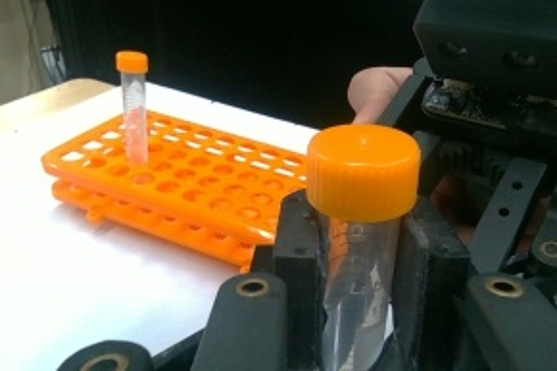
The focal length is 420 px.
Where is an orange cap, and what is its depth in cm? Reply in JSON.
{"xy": [363, 154], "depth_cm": 7.9}
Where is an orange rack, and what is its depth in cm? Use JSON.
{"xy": [200, 197], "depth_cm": 31.5}
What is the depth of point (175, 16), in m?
1.201
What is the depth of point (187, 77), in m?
1.287
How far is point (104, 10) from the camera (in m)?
1.254
